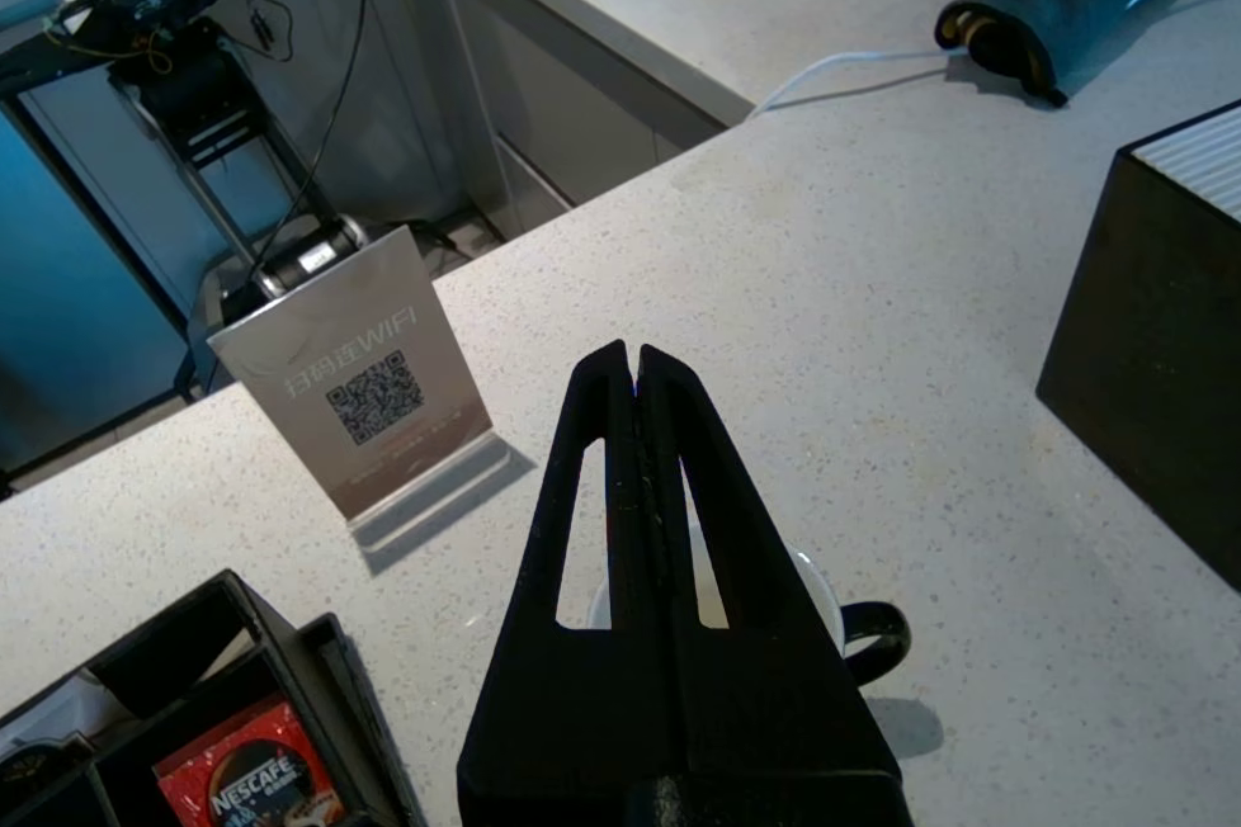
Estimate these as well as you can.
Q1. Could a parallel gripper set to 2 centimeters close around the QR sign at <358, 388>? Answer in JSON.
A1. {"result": false}

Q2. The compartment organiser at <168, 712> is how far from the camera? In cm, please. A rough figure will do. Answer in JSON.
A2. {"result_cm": 33}

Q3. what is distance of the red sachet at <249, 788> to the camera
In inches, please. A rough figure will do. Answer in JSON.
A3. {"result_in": 13}

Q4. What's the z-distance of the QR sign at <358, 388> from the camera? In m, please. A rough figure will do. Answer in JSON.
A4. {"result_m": 0.41}

